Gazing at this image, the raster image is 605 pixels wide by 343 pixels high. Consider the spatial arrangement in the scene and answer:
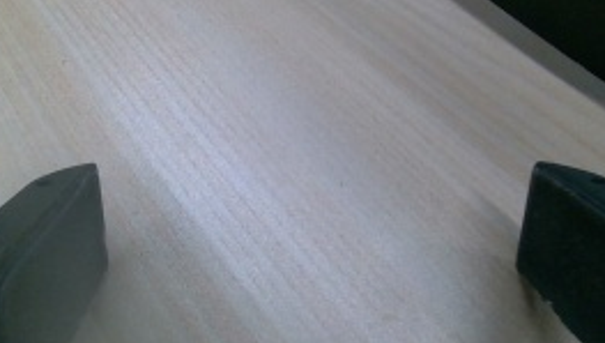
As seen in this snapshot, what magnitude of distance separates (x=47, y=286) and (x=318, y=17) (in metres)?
0.094

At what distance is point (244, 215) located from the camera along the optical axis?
105 millimetres

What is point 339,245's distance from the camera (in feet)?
0.338

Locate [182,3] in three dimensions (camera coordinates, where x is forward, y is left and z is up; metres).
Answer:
(0.132, 0.032, 0.045)

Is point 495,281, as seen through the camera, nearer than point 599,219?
No

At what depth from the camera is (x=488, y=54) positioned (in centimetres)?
12.8

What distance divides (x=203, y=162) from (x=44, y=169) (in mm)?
36

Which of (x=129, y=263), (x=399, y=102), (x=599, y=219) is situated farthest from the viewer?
(x=399, y=102)

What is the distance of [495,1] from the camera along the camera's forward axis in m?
0.136

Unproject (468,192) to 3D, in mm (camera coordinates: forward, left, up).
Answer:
(110, -35, -4)

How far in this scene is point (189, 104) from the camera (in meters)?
0.117

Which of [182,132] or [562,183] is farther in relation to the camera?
[182,132]

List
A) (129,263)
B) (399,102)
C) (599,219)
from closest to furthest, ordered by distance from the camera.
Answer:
(599,219) → (129,263) → (399,102)

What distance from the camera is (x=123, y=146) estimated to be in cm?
11.1

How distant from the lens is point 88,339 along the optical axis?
9.2cm

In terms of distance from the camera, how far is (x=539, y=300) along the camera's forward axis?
0.327 ft

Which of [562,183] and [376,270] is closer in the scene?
[562,183]

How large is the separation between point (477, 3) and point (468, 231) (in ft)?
0.217

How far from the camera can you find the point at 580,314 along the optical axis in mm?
77

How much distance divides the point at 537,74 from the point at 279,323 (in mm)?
86

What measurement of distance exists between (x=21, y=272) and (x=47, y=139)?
0.060m

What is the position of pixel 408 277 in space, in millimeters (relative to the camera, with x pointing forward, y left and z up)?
(101, -21, -21)

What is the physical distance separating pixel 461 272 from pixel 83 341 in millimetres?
74
